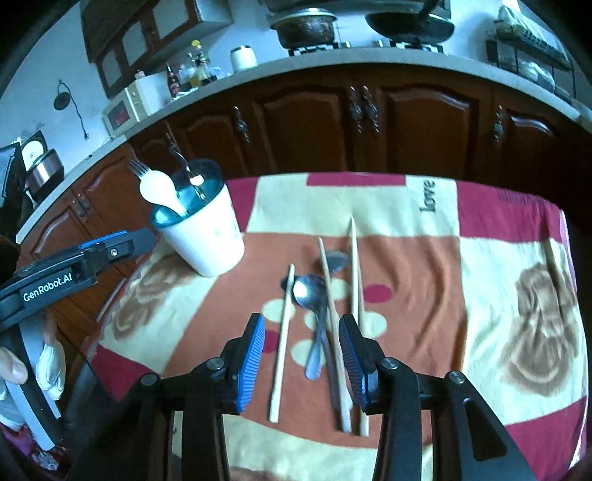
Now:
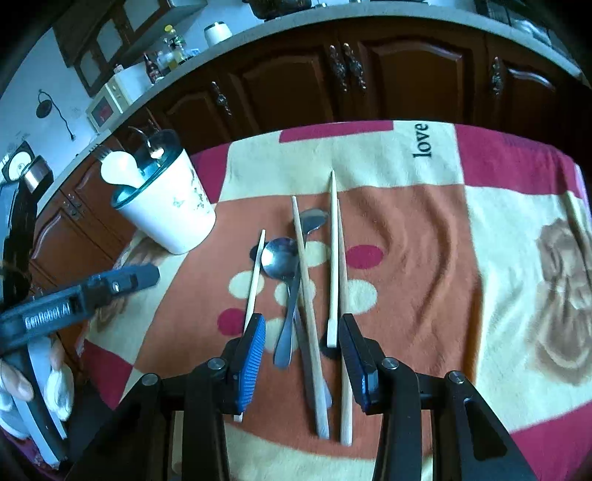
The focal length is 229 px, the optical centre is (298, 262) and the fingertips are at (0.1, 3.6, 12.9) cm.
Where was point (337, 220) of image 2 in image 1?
[357, 262]
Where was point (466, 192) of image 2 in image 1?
[460, 243]
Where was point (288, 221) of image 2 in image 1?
[314, 260]
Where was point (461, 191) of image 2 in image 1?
[457, 242]
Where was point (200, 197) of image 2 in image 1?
[235, 228]
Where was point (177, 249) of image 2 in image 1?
[207, 272]
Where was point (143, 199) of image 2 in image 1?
[187, 225]
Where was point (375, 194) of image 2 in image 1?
[387, 242]
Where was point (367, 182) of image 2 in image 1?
[380, 231]
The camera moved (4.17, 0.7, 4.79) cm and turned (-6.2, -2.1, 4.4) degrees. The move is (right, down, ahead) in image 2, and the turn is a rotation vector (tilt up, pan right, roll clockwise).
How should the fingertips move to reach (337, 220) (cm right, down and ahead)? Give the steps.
In image 1: (357, 262)
Lens distortion: small
Corrected for the turn = (357, 262) rotated by (6.2, 2.1, -4.4) degrees = (365, 232)
Parallax in x = 365 - 337 = 28 px
Pixels from centre = 365 - 298 = 67 px
Depth = (focal length * move right - pixels from centre * move ahead) / parallax = (229 * 4.17 - 67 * 4.79) / 28 = (954.93 - 320.93) / 28 = 634 / 28 = 22.6 cm
Right of the camera ~ 4.0 cm
Down from the camera ~ -4.3 cm
Offset = (right, down, depth) - fingertips = (4.0, -4.3, 22.6) - (0.1, 3.6, 12.9) = (3.9, -7.9, 9.7) cm
Between the fingers? no
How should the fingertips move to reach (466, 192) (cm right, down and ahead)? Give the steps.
In image 1: (460, 243)
Lens distortion: too large to triangulate
Depth ~ 19.5 cm
Right of the camera ~ 18.6 cm
Down from the camera ~ -7.8 cm
Offset = (right, down, depth) - fingertips = (18.6, -7.8, 19.5) - (0.1, 3.6, 12.9) = (18.5, -11.4, 6.6) cm
Between the fingers? no
